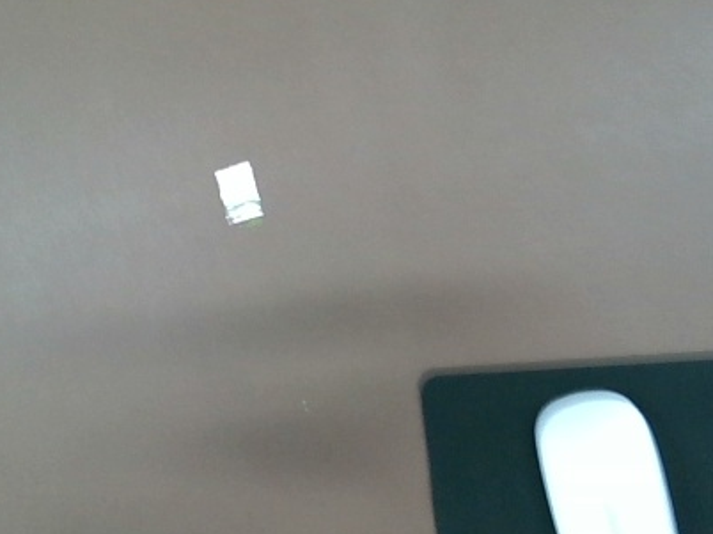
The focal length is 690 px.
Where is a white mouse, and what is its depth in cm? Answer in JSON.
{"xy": [600, 465], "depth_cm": 37.6}
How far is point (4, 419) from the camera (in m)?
0.505
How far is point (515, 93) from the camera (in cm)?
35.5
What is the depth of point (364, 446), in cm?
42.1
